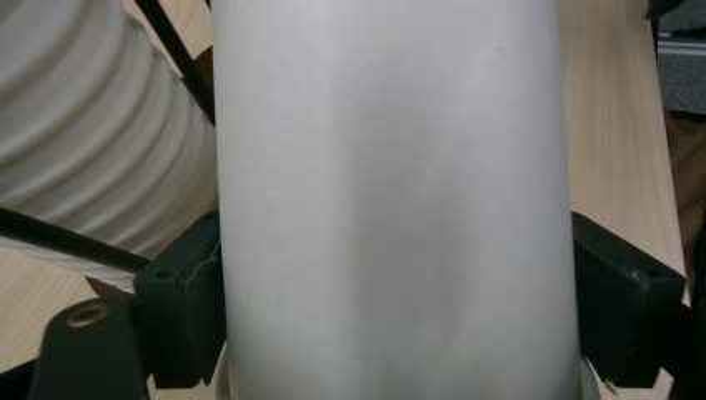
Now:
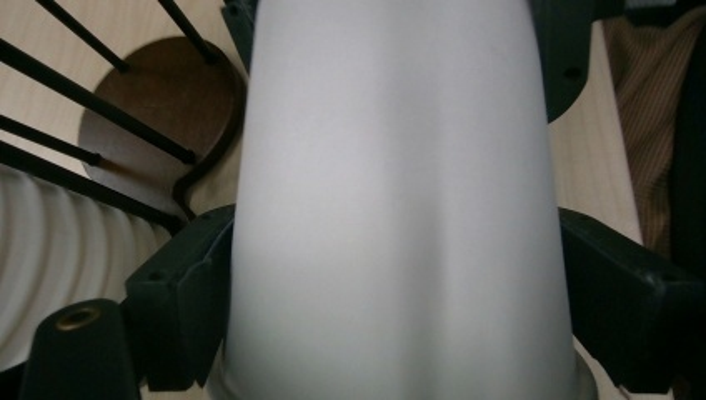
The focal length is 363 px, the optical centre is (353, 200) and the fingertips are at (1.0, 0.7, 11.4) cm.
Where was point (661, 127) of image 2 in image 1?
[698, 199]
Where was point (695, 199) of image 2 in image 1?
out of view
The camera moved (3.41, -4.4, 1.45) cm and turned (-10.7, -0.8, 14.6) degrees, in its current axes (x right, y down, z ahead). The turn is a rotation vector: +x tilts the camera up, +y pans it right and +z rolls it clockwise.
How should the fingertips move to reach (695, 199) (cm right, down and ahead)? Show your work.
In image 1: out of view, so can't triangulate
Depth ≈ 16.7 cm
Right of the camera ≈ 15.9 cm
Down from the camera ≈ -0.1 cm
Offset = (right, down, depth) - fingertips = (15.9, -0.1, 16.7) - (1.0, 0.7, 11.4) = (14.9, -0.8, 5.3) cm
Between the fingers? no
